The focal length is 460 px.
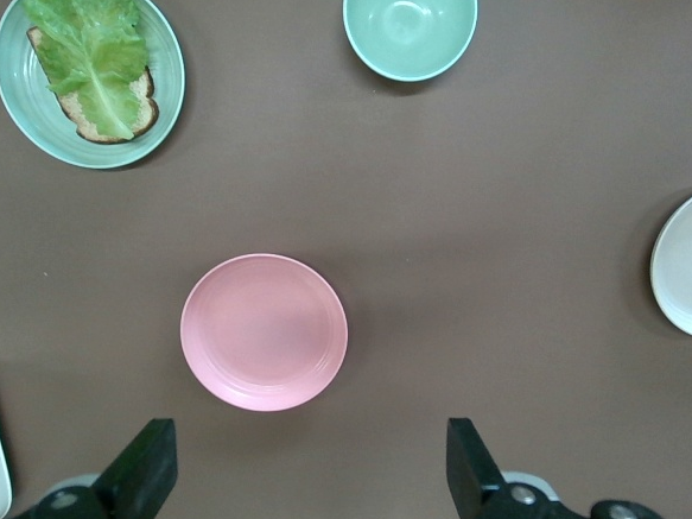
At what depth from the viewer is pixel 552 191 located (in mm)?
547

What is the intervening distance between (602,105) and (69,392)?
2.430 ft

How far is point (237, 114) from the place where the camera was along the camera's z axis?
0.518m

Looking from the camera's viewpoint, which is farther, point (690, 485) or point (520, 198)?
point (690, 485)

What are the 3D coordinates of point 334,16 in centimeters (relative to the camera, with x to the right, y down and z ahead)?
(-1.3, -26.7, 49.9)

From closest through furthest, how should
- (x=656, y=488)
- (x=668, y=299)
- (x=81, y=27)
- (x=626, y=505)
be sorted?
(x=626, y=505) < (x=81, y=27) < (x=668, y=299) < (x=656, y=488)

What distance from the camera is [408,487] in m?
0.626

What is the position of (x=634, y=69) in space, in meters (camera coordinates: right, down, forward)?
(0.328, -0.216, 0.520)

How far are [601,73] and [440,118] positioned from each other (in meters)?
0.189

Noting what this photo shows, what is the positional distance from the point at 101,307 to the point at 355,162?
0.357m

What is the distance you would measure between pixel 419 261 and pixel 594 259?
216 mm

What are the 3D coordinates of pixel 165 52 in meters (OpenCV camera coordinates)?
(-0.198, -0.227, 0.497)

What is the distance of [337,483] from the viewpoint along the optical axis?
0.622 metres

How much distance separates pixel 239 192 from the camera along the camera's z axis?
1.763 feet

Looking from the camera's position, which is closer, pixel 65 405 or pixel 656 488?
pixel 65 405

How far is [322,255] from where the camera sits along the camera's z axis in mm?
556

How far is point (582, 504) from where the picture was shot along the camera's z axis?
0.639 meters

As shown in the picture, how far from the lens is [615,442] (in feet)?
2.035

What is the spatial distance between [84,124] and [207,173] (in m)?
0.139

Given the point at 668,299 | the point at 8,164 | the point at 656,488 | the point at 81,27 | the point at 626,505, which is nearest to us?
the point at 626,505

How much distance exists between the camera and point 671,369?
0.600 m

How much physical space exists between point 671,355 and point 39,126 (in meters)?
0.814

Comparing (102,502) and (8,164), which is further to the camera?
(8,164)
